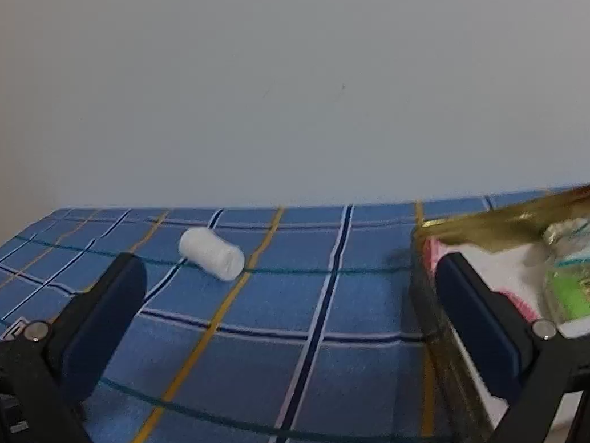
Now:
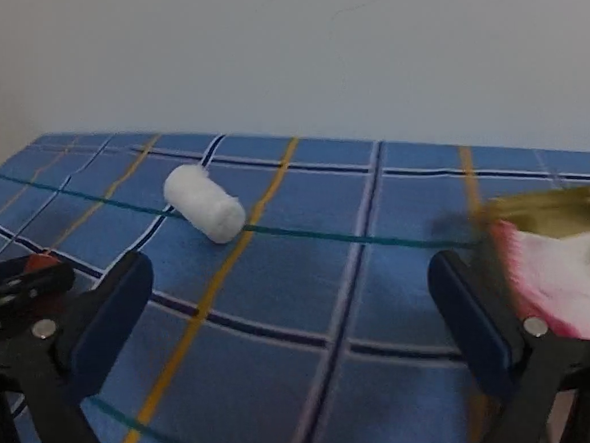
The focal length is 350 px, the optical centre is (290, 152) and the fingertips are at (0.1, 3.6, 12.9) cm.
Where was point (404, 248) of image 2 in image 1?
[365, 274]
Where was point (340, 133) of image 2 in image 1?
[317, 201]
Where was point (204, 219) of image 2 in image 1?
[212, 264]
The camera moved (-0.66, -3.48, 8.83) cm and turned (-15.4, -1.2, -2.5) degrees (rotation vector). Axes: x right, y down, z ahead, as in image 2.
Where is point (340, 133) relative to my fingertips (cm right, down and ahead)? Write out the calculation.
In image 1: (317, 201)
Lens distortion: small
With the camera's turn undone = (317, 201) rotated by (15.4, 1.2, 2.5) degrees = (324, 108)
Disparity in y = 108 - 133 = -25 px
Pixels from centre = 108 - 152 = -44 px
Depth = (focal length * move down - pixels from centre * move ahead) / disparity = (350 * (-3.48) - (-44) * 8.83) / (-25) = (-1218 - (-388.52)) / (-25) = -829.48 / (-25) = 33.2 cm
Right of the camera = (x - centre x) * depth / focal length = (340 - 290) * 33.2 / 350 = 4.7 cm
Down from the camera = (y - centre y) * depth / focal length = (133 - 152) * 33.2 / 350 = -1.8 cm
Offset = (right, down, depth) - fingertips = (4.7, -1.8, 33.2) - (0.1, 3.6, 12.9) = (4.6, -5.4, 20.3) cm
Between the fingers? no
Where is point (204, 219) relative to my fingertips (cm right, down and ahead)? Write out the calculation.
In image 1: (212, 264)
Lens distortion: small
With the camera's turn undone = (212, 264) rotated by (15.4, 1.2, 2.5) degrees = (220, 163)
Disparity in y = 163 - 219 = -56 px
Pixels from centre = 163 - 152 = 11 px
Depth = (focal length * move down - pixels from centre * move ahead) / disparity = (350 * (-3.48) - 11 * 8.83) / (-56) = (-1218 - 97.13) / (-56) = -1315.13 / (-56) = 23.5 cm
Right of the camera: about -6.0 cm
Down from the camera: about 4.6 cm
Offset = (right, down, depth) - fingertips = (-6.0, 4.6, 23.5) - (0.1, 3.6, 12.9) = (-6.1, 1.0, 10.6) cm
Between the fingers? no
